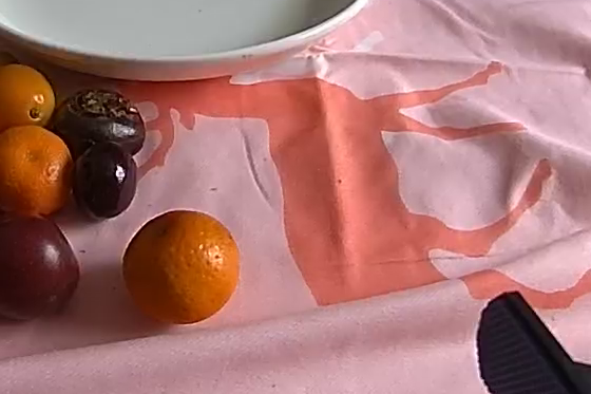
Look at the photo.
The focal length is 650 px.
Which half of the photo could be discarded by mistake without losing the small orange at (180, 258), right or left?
Right.

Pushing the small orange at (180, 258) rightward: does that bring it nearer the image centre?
Yes.

